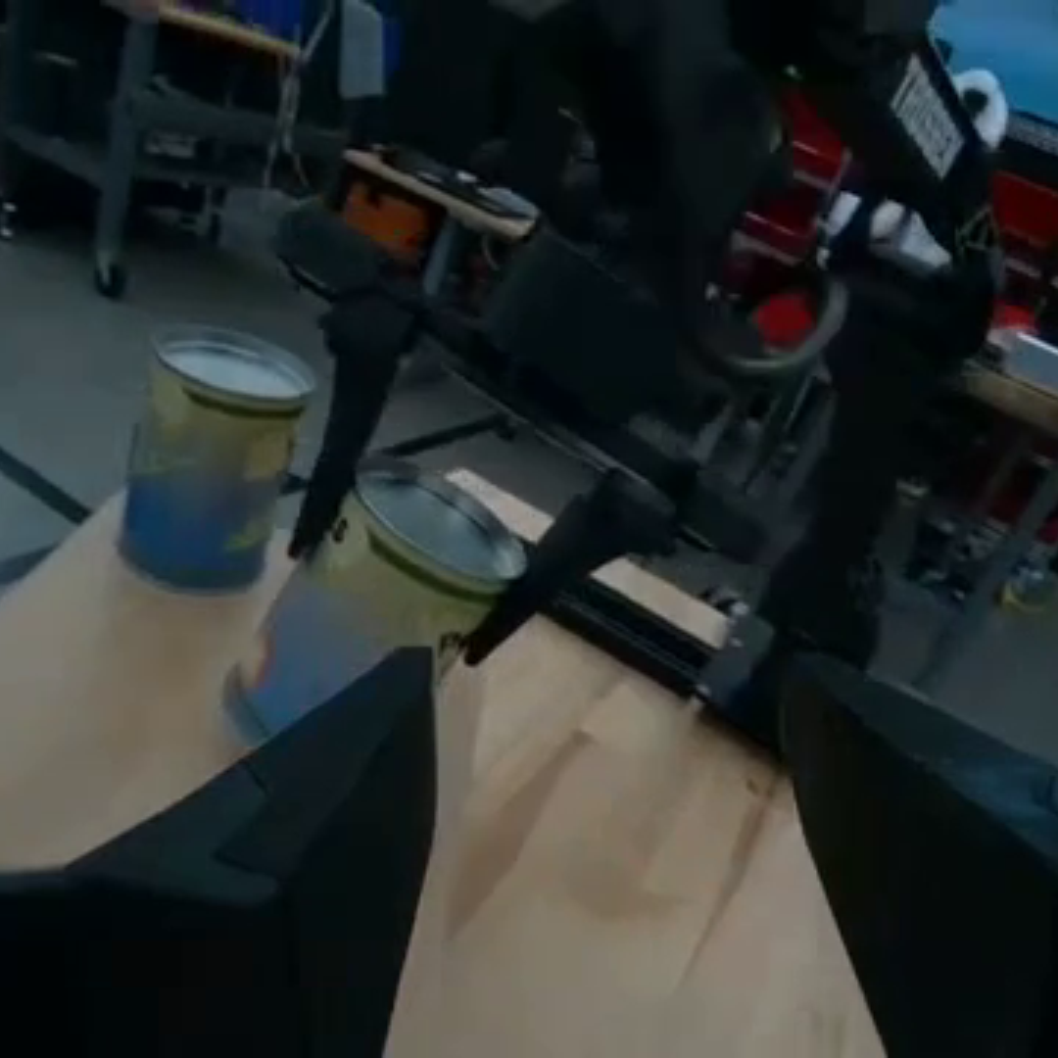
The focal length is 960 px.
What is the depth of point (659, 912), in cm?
56.6
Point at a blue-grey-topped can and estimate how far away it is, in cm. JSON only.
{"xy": [230, 386], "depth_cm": 37.8}
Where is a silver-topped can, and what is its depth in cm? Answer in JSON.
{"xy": [412, 562], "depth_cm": 29.8}
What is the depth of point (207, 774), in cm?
32.7
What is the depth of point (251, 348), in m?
0.423
